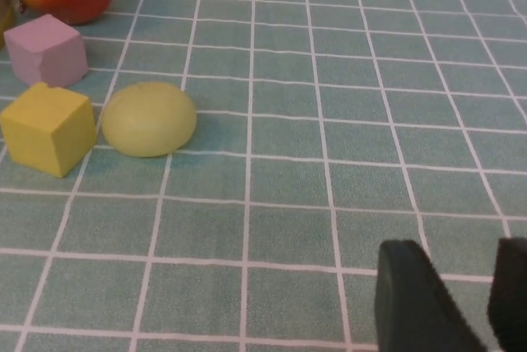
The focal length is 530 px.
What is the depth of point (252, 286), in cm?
26.0
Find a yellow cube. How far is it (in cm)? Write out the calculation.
Pixel: (46, 120)
Edges: (1, 111), (93, 144)
Size in pixels = sqrt((93 - 1)^2 + (144 - 111)^2) = 98 px
True size ≈ 5.4 cm
Depth = focal length * true size / size in pixels = 530 * 5.4 / 98 = 29.2 cm
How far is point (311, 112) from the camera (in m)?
0.367
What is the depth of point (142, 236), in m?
0.278
